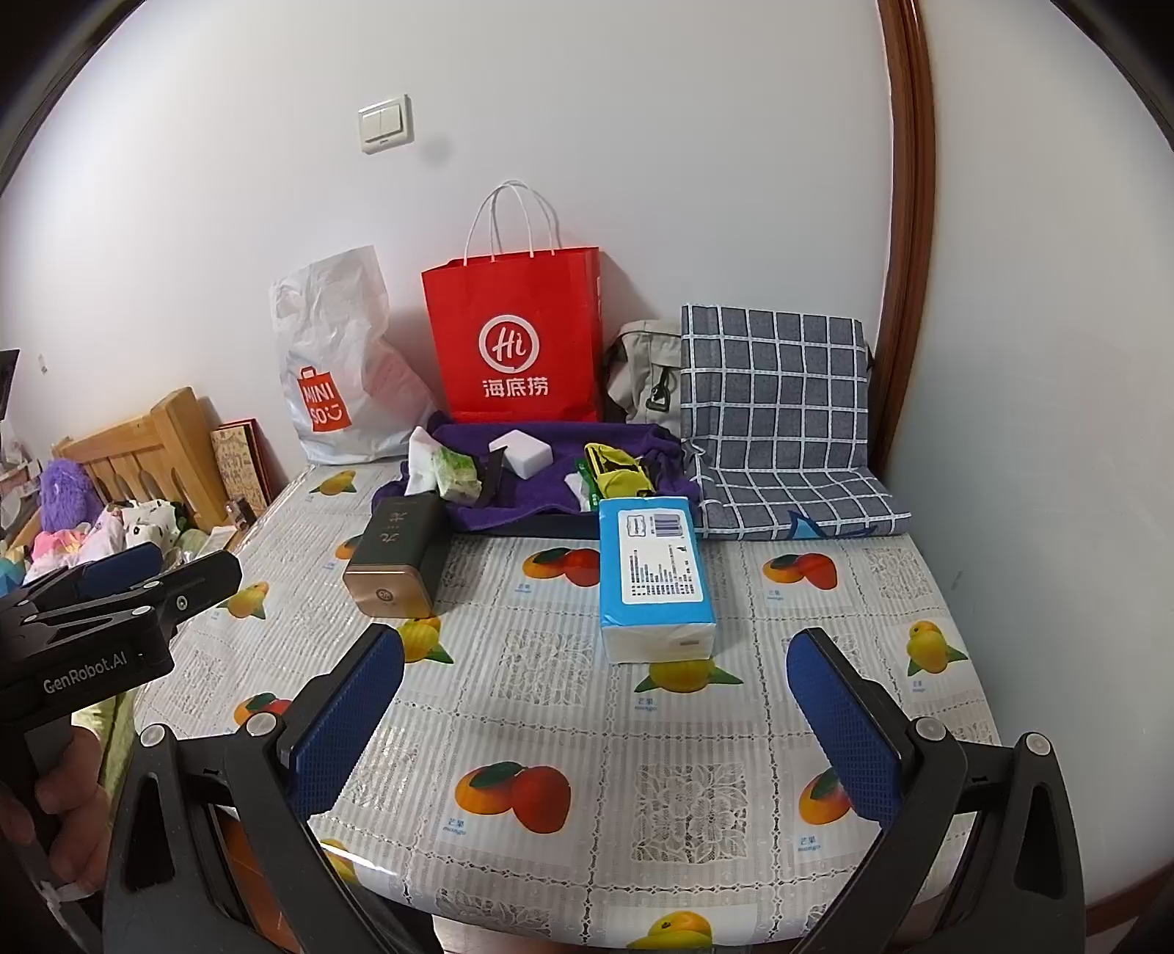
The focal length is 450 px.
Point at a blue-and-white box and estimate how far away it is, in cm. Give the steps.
Pixel: (654, 597)
Edge pixels: (600, 582), (703, 576)
Span in the image = √((703 − 600)² + (582 − 576)²) = 103 px
Physical span ≈ 8.5 cm
Distance = focal length × physical span / span in the image = 450 × 8.5 / 103 = 37.1 cm
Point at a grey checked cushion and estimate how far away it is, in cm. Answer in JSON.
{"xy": [772, 385], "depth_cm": 53.5}
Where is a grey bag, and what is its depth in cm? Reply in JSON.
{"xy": [646, 349], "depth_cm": 58.9}
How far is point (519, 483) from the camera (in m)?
0.58
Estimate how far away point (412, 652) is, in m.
0.37
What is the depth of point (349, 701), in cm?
7.2
